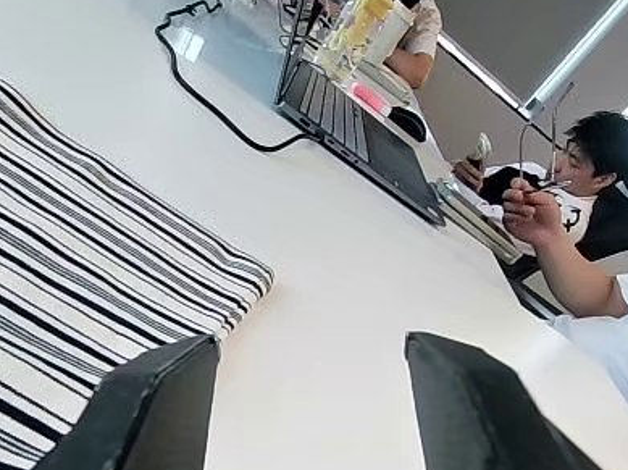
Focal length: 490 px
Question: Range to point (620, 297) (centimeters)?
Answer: 84.7cm.

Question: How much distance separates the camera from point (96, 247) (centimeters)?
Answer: 21.6cm.

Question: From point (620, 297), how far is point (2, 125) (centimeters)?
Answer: 92.6cm.

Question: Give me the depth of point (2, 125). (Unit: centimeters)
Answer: 24.1cm.

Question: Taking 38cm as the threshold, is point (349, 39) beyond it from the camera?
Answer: Yep.

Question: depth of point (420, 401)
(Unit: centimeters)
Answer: 8.7cm.

